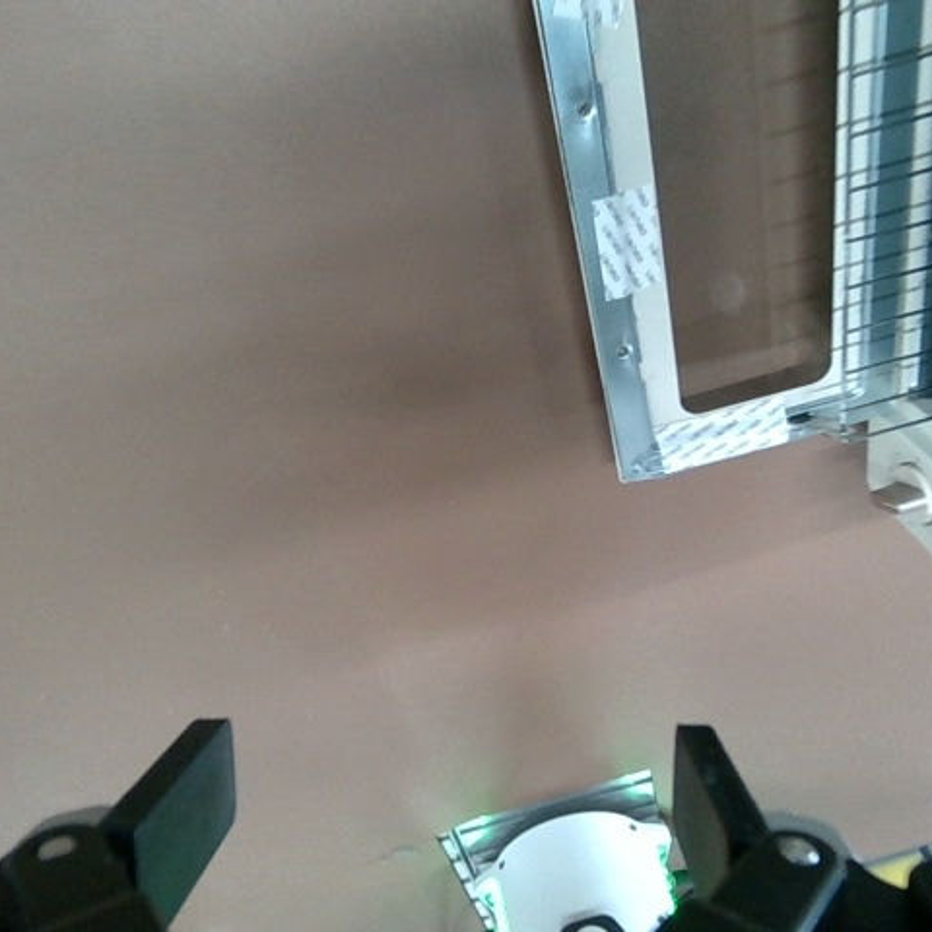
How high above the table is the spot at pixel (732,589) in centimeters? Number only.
0.0
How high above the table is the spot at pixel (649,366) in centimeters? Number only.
3.3
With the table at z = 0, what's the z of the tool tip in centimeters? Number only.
28.0
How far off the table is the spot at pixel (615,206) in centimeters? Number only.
3.7
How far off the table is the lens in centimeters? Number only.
38.1
